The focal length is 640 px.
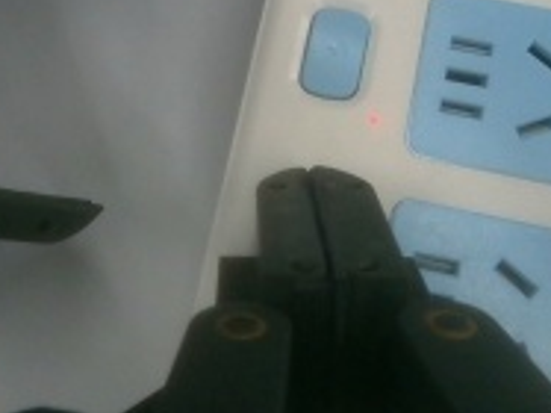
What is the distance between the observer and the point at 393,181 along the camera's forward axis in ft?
0.392

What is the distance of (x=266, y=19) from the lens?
0.411 feet

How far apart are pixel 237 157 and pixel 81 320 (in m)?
0.056

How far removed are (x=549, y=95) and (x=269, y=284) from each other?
0.245 feet

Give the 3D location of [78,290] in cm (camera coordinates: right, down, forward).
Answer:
(-4.5, 1.9, 14.6)

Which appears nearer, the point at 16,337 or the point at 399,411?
the point at 399,411

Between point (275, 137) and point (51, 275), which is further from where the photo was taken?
point (51, 275)

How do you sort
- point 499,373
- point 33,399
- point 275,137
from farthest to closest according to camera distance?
point 33,399, point 275,137, point 499,373

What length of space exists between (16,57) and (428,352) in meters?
0.128

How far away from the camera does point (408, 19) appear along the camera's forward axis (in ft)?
0.408

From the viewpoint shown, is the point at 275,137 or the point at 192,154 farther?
the point at 192,154

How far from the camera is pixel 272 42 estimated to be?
0.124 m

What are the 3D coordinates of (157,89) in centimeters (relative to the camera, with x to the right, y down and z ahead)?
(-2.9, -2.8, 15.3)

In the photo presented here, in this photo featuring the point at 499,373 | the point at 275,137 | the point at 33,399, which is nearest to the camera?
the point at 499,373

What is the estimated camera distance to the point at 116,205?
149 millimetres

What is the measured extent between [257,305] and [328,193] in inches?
0.88

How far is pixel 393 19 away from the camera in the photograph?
124mm

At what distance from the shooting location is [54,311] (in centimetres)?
14.5

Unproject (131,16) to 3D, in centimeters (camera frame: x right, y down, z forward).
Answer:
(-3.6, -4.7, 15.5)

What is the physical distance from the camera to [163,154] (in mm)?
151

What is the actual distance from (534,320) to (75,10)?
124mm

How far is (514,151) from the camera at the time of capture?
120 mm
